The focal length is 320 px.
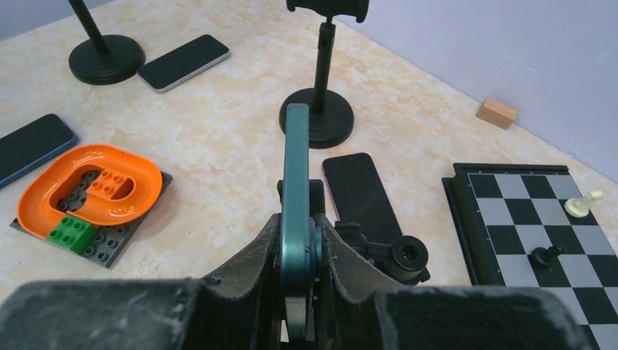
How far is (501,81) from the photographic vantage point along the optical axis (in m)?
0.487

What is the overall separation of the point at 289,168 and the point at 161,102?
1.507 feet

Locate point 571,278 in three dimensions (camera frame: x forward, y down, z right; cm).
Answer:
(33.4, 10.9, 28.2)

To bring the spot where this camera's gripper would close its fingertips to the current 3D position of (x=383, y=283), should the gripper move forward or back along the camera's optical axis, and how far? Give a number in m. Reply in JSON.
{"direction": "back", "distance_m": 0.078}

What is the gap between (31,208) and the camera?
1.144 feet

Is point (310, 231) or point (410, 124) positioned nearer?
point (310, 231)

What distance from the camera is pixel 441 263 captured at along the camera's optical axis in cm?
37.3

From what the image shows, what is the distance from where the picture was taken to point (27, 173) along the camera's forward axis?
398 millimetres

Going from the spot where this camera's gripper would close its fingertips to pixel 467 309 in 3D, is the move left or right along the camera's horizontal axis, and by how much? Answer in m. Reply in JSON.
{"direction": "right", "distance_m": 0.020}

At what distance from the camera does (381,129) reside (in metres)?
0.482

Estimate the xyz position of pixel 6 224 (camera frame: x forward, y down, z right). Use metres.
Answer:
(0.362, 0.055, -0.351)

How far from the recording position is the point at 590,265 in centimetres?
34.4

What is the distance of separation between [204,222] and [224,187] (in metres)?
0.052

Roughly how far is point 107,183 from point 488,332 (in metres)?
0.421

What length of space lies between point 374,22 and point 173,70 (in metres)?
0.367

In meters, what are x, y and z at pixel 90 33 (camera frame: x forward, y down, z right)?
(0.474, -0.219, -0.334)

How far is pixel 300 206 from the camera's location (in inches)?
3.45

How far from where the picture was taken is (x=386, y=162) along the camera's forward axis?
44.8cm

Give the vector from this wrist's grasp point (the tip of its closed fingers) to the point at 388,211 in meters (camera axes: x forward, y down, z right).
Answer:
(0.249, 0.023, 0.104)

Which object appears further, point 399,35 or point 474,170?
point 399,35

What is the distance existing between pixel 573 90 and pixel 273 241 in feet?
1.691

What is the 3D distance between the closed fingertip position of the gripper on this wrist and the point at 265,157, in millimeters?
299

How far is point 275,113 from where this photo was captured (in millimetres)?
485

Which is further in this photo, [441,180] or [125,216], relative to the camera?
[441,180]

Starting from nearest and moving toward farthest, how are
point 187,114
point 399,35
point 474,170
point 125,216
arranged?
1. point 125,216
2. point 474,170
3. point 187,114
4. point 399,35

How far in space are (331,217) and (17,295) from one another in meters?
0.369

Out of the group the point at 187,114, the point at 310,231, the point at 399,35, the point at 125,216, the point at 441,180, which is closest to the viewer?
the point at 310,231
